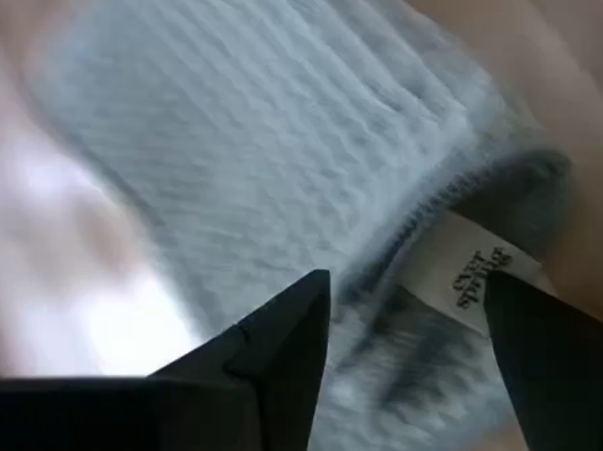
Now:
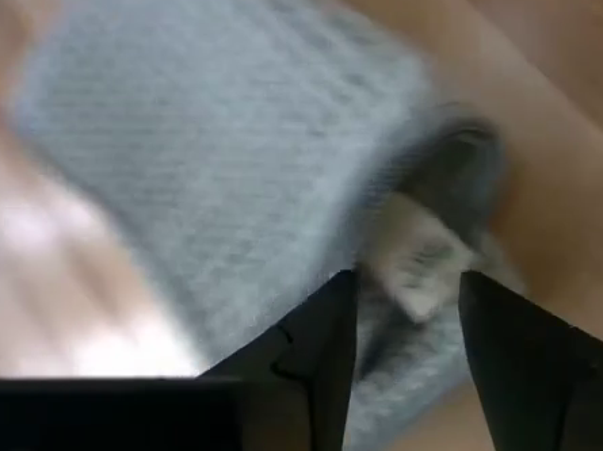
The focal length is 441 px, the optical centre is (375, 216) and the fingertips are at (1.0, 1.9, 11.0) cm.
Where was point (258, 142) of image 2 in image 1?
[298, 143]
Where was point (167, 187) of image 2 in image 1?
[192, 180]
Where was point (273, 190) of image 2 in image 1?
[309, 196]
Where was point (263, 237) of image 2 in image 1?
[294, 245]
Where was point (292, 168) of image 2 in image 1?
[332, 175]
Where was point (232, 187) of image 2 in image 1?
[264, 188]
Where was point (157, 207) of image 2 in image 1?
[180, 199]
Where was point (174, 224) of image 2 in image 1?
[197, 218]
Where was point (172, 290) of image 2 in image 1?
[191, 289]
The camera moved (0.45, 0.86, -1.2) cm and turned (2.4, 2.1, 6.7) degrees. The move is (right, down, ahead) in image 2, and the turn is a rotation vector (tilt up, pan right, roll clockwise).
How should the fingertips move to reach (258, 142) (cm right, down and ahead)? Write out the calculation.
In image 1: (298, 143)
Lens distortion: small
Corrected for the turn = (298, 143) rotated by (-2.4, -2.1, -6.7) degrees = (275, 172)
Shift in y = 172 − 142 = 30 px
Pixels from centre = 172 − 216 = -44 px
Depth = (focal length × move down − pixels from centre × move ahead) / shift = (441 × 0.86 − (-44) × (-1.2)) / 30 = (379.26 − 52.8) / 30 = 326.46 / 30 = 10.9 cm
Right of the camera = (x − centre x) × depth / focal length = (258 − 375) × 10.9 / 441 = -2.9 cm
Down from the camera = (y − centre y) × depth / focal length = (142 − 216) × 10.9 / 441 = -1.8 cm
Offset = (right, down, depth) − fingertips = (-2.9, -1.8, 10.9) − (1.0, 1.9, 11.0) = (-3.9, -3.7, -0.1) cm
Between the fingers? no
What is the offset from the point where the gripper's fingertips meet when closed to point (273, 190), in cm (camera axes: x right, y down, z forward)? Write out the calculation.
In image 1: (309, 196)
Lens distortion: small
Corrected for the turn = (309, 196) rotated by (-2.4, -2.1, -6.7) degrees = (292, 223)
Shift in y = 223 − 190 = 33 px
Pixels from centre = 223 − 216 = 7 px
Depth = (focal length × move down − pixels from centre × move ahead) / shift = (441 × 0.86 − 7 × (-1.2)) / 33 = (379.26 − (-8.4)) / 33 = 387.66 / 33 = 11.7 cm
Right of the camera = (x − centre x) × depth / focal length = (273 − 375) × 11.7 / 441 = -2.7 cm
Down from the camera = (y − centre y) × depth / focal length = (190 − 216) × 11.7 / 441 = -0.7 cm
Offset = (right, down, depth) − fingertips = (-2.7, -0.7, 11.7) − (1.0, 1.9, 11.0) = (-3.7, -2.6, 0.7) cm
Between the fingers? no
